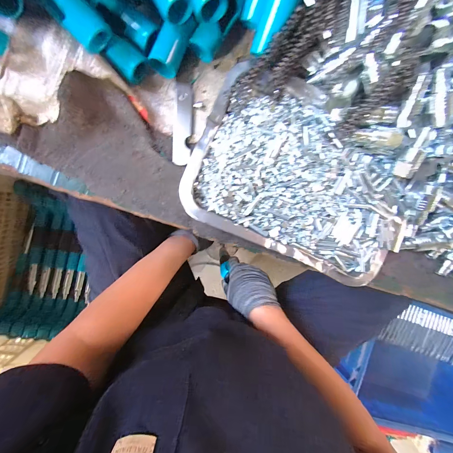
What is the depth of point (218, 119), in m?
0.247
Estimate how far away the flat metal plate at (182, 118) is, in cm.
26.0
